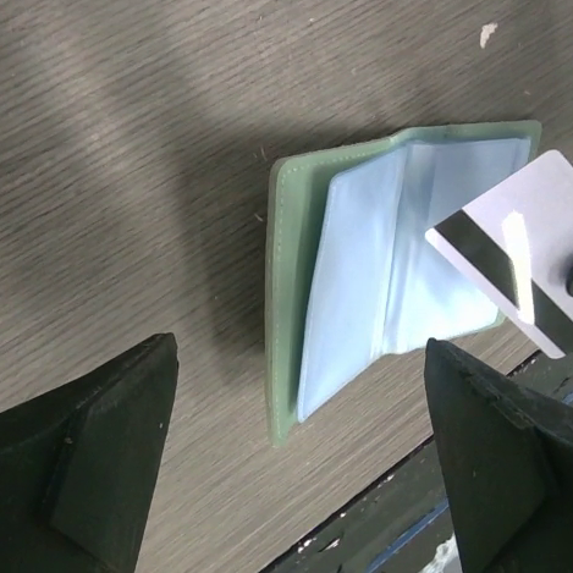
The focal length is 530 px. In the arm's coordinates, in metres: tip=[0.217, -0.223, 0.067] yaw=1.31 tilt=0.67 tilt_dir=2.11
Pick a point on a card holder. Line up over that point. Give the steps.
Card holder: pixel (392, 297)
Spot straight below the gripper: (265, 316)
Offset right in the picture ≈ 0.071 m
Offset up in the picture ≈ -0.020 m (measured in the arm's xy plane; from this camera angle, the point appears above the landing spot)
Picture right, in the arm's axes = (cos(yaw), sin(yaw)) = (cos(1.31), sin(1.31)) = (0.258, 0.966)
Picture up, in the arm's axes = (-sin(yaw), cos(yaw)) = (-0.966, 0.258)
Move = offset right · picture right + offset up · picture up = 0.071 · (0.258, 0.966) + (-0.020) · (-0.966, 0.258) = (0.038, 0.063) m
Goal = tip + move = (0.217, -0.223) + (0.038, 0.063) = (0.255, -0.160) m
Distance to move = √(0.038² + 0.063²) = 0.074 m
Lined up before the move (within 0.02 m)? 0.074 ≥ 0.02, so no
